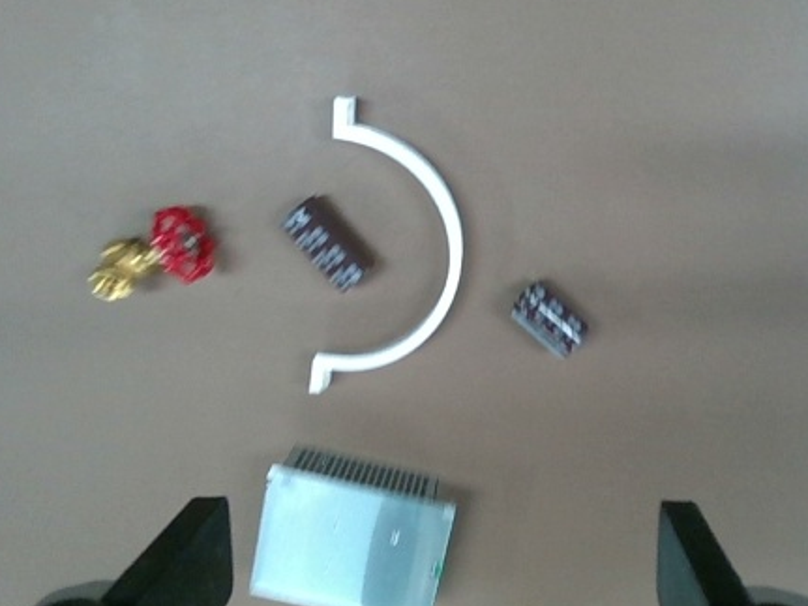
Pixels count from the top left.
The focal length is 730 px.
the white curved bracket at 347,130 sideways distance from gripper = Left 0.080 metres.
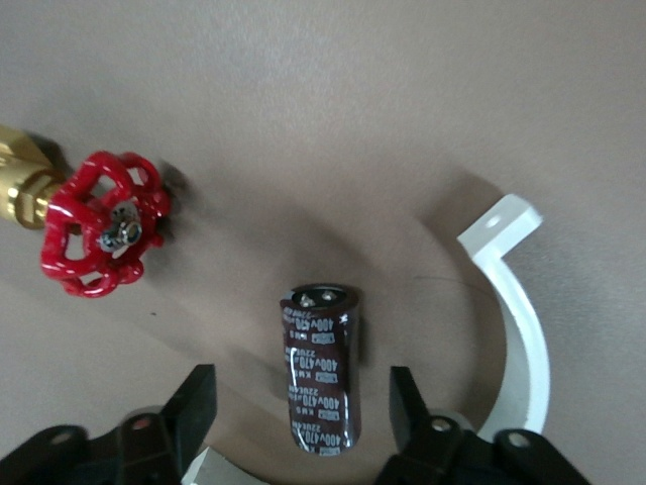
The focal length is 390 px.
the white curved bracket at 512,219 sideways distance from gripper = Right 0.074 metres.
